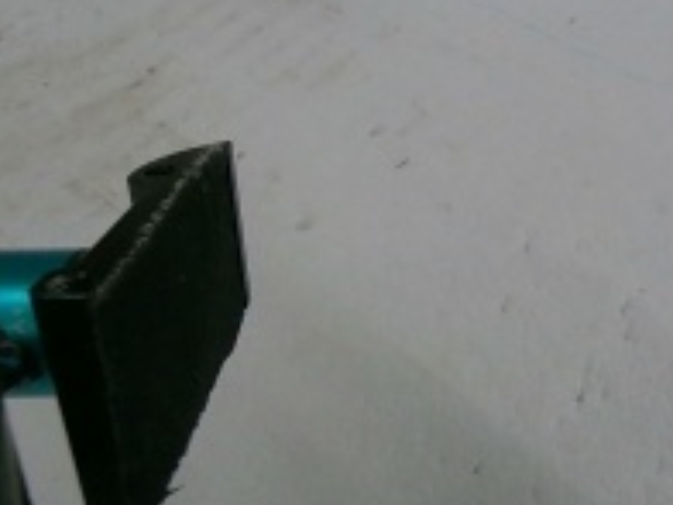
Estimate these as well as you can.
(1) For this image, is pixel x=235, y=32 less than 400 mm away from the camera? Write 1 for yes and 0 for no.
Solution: 1
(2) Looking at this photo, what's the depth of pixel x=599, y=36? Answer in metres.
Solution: 0.229 m from the camera.
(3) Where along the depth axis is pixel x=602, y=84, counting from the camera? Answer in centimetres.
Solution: I'd say 21.5 cm.
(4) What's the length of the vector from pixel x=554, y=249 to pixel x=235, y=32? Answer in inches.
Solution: Just about 5.0 in.
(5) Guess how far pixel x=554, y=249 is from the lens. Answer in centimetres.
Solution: About 17.8 cm.
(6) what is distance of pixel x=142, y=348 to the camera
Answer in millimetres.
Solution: Depth: 84 mm.
